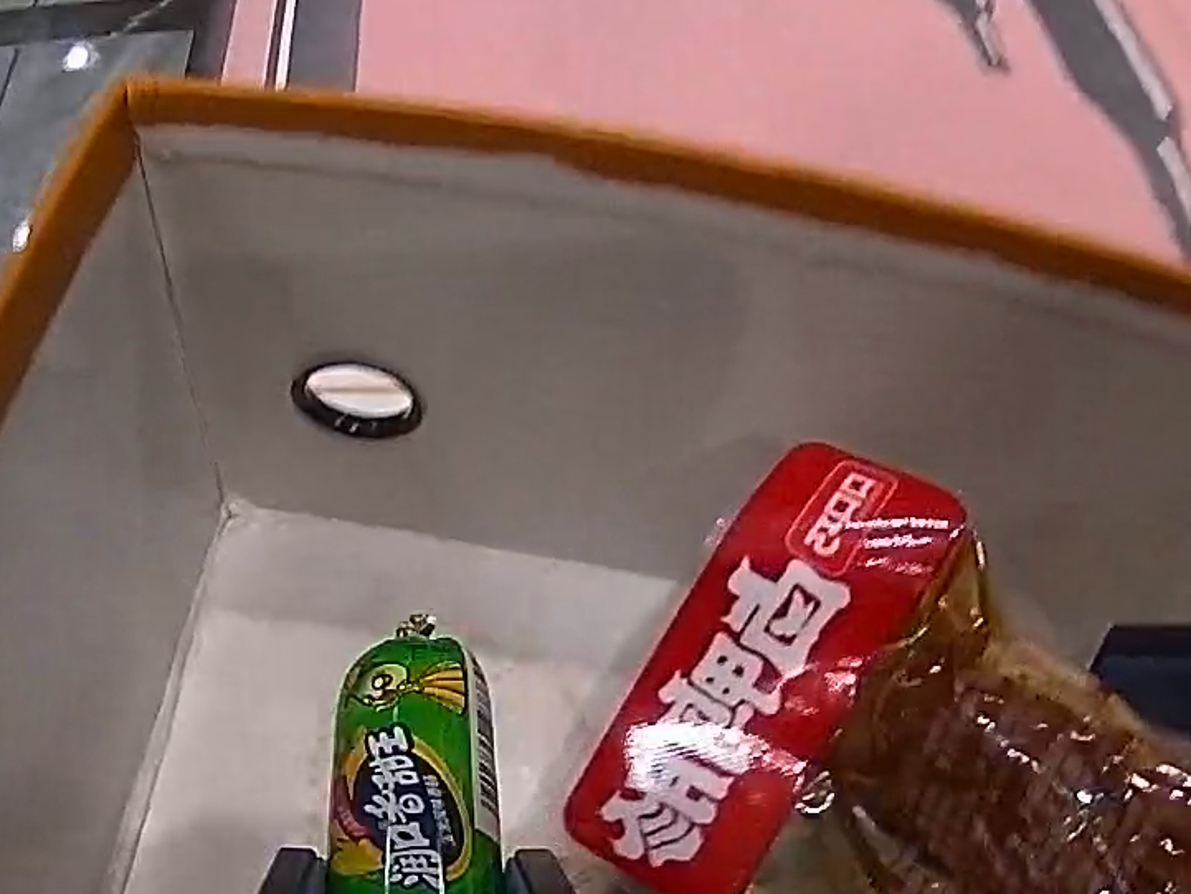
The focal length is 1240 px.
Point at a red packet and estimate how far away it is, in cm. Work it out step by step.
Location: (839, 547)
Endpoints: (629, 875), (890, 470)
Size in pixels = √((890 − 629)² + (875 − 470)²) = 482 px
Real size ≈ 6.4 cm
Distance from the camera = focal length × real size ÷ size in pixels = 1240 × 6.4 ÷ 482 = 16.5 cm
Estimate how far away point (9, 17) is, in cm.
94.6
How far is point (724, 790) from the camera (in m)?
0.15
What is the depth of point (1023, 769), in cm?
13.9
